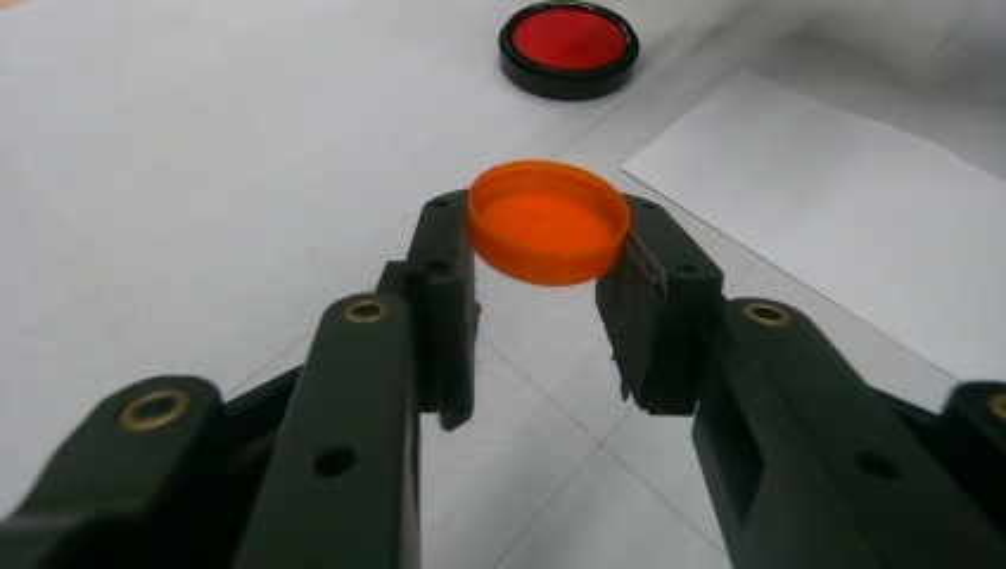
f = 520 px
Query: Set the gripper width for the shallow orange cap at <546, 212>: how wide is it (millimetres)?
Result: Looks like 32 millimetres.
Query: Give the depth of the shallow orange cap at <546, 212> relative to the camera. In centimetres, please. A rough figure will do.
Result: 11 centimetres from the camera.
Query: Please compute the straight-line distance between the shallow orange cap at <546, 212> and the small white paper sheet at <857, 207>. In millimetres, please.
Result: Best guess: 165 millimetres.
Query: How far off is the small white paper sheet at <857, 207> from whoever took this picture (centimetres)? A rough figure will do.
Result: The small white paper sheet at <857, 207> sits about 20 centimetres away.
